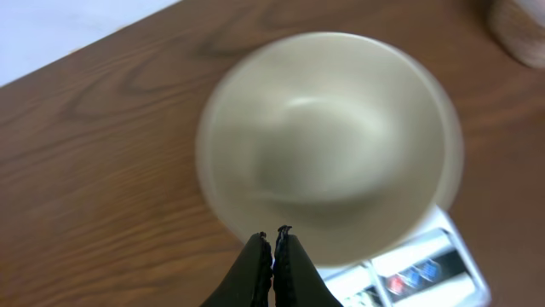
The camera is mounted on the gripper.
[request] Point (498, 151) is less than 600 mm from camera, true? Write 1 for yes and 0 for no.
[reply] 1
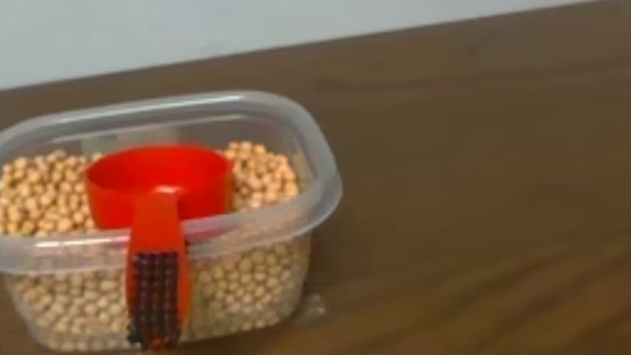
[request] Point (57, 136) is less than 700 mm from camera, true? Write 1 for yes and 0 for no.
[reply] 1
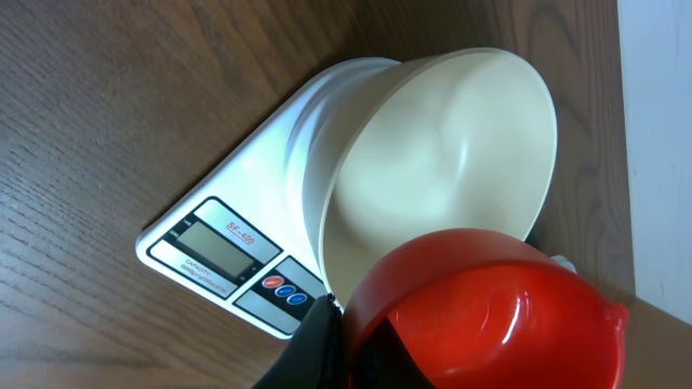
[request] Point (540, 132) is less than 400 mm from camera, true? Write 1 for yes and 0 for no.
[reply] 1
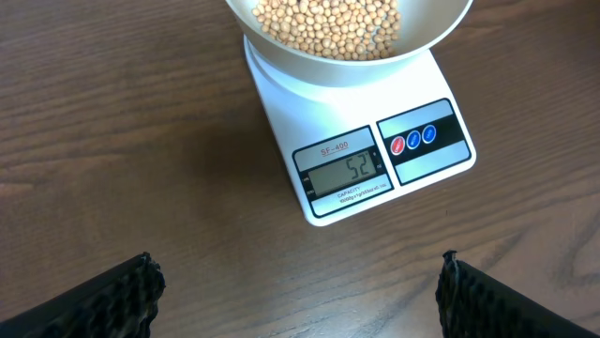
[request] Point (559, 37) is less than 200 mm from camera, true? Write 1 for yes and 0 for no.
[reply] 0
